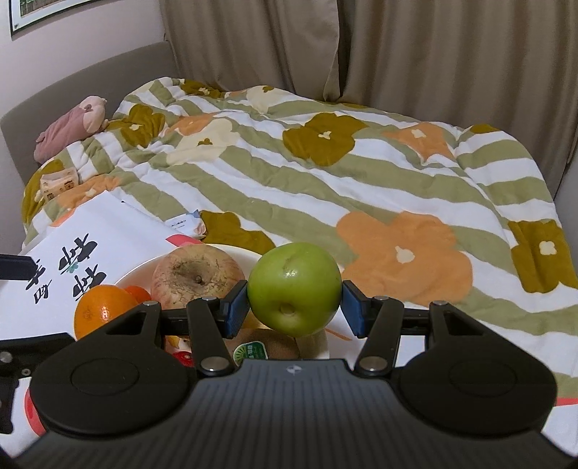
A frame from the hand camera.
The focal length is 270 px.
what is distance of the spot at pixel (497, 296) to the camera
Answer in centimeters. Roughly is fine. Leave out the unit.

36

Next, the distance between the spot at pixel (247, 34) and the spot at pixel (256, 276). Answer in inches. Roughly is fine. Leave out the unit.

52

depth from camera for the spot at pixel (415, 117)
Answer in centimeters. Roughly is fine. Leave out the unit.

98

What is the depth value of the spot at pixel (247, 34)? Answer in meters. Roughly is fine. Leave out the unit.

1.05

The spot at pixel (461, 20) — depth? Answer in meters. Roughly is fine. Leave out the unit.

0.62

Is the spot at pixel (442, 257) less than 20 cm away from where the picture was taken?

no

